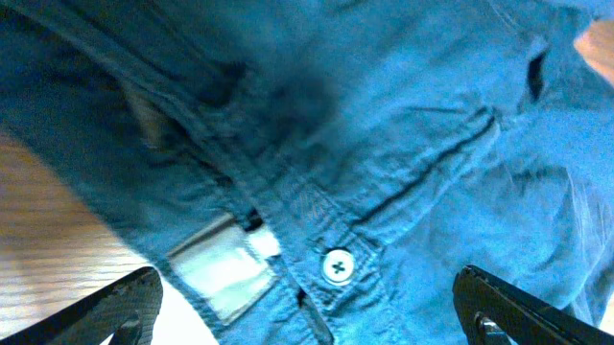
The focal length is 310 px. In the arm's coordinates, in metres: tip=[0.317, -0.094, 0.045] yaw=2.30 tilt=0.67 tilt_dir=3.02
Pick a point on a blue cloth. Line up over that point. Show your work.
Blue cloth: pixel (395, 123)
Spot straight below the gripper: (244, 241)
Offset right in the image ≈ 0.094 m
Offset up in the image ≈ 0.061 m
Image right, in the arm's axes = (cos(yaw), sin(yaw)) = (cos(2.30), sin(2.30)) = (-0.666, 0.746)
Image up, in the arm's axes = (-sin(yaw), cos(yaw)) = (-0.746, -0.666)
Move = offset right × image right + offset up × image up = 0.094 × (-0.666, 0.746) + 0.061 × (-0.746, -0.666) = (-0.108, 0.029) m
New position = tip + move = (0.317, -0.094) + (-0.108, 0.029) = (0.209, -0.065) m
Length of the move = √((-0.108)² + 0.029²) = 0.112 m
Lined up already (within 0.02 m)? 0.112 ≥ 0.02, so no
